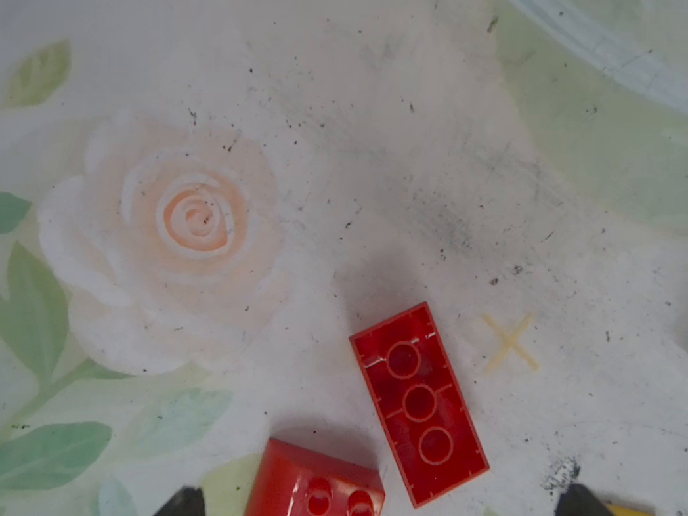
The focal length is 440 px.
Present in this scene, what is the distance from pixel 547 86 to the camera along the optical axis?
0.635 ft

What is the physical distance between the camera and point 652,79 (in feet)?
0.643

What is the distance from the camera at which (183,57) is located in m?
0.188

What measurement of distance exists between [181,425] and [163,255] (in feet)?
0.207

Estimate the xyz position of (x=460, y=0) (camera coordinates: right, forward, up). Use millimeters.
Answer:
(53, 194, 107)

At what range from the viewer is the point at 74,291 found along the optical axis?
18.2cm

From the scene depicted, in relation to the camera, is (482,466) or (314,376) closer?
(482,466)

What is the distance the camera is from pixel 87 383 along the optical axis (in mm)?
180

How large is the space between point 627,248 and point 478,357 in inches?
3.33

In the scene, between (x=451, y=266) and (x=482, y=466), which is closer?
(x=482, y=466)

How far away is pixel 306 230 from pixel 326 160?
2.9 centimetres

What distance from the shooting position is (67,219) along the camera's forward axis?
18.3cm

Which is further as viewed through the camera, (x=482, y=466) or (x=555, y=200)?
(x=555, y=200)

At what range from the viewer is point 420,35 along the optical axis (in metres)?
0.192

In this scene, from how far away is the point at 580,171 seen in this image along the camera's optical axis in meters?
0.192

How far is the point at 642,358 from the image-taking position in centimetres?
18.8

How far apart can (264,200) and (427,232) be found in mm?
69

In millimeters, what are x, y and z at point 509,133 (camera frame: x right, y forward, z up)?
(74, 192, 52)

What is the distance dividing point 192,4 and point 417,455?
190 millimetres

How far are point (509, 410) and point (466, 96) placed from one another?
130 millimetres

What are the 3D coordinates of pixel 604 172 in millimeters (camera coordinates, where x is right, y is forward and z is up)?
(120, 192, 37)
